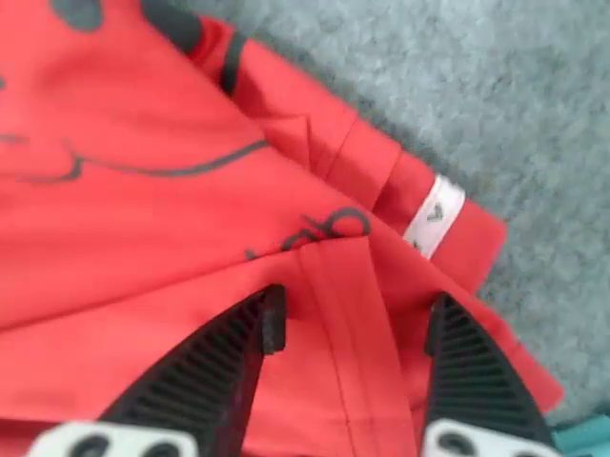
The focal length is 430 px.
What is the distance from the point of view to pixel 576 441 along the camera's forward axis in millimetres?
164

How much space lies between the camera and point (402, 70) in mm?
129

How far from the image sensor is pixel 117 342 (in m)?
0.130

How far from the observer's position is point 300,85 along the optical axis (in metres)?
0.120

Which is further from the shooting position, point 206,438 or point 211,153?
point 211,153

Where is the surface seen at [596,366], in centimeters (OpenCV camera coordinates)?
(11.0, 5.4, 16.8)

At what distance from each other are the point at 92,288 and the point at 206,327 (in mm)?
44

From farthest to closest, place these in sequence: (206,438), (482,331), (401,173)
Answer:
1. (401,173)
2. (482,331)
3. (206,438)

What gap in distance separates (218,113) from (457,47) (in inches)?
2.88

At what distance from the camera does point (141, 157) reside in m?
0.114

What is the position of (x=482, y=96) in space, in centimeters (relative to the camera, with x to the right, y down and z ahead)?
(5.1, -4.1, 13.2)

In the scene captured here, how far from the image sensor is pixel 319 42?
4.95 inches

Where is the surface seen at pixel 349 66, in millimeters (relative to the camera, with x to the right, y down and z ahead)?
(10, -49, 128)

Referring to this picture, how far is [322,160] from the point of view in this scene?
4.88 inches

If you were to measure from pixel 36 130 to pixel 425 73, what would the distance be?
109mm

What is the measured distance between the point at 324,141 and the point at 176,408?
0.255ft

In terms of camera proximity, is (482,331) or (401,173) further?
(401,173)

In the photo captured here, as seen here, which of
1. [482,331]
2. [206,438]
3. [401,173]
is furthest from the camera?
[401,173]

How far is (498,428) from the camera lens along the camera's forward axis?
7.7cm

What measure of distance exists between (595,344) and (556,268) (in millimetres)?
39

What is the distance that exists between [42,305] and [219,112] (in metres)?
0.079

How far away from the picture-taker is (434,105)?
13.2 cm
